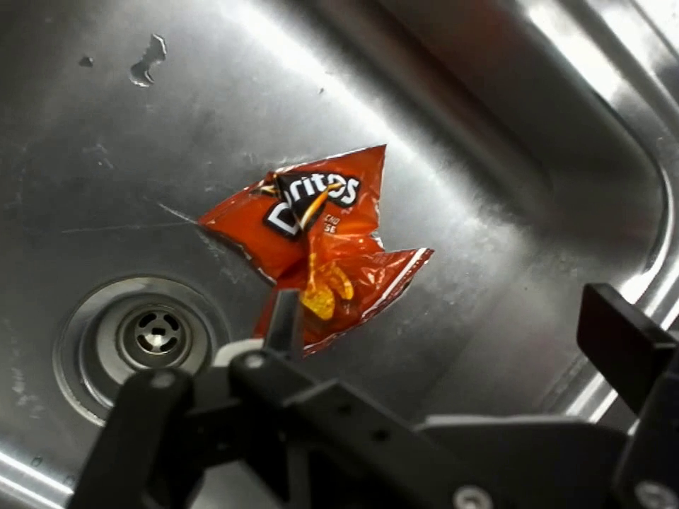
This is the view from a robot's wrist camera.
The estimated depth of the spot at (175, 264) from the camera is 35.8 cm.
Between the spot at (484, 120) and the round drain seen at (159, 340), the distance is 28.5 cm.
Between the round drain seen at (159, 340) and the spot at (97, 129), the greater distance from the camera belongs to the round drain seen at (159, 340).
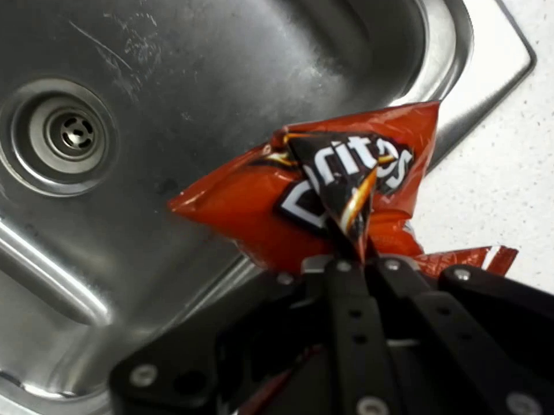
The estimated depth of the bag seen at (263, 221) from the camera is 15.6 cm.
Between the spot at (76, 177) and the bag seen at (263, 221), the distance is 34.3 cm.
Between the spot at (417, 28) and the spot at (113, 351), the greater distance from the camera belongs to the spot at (113, 351).
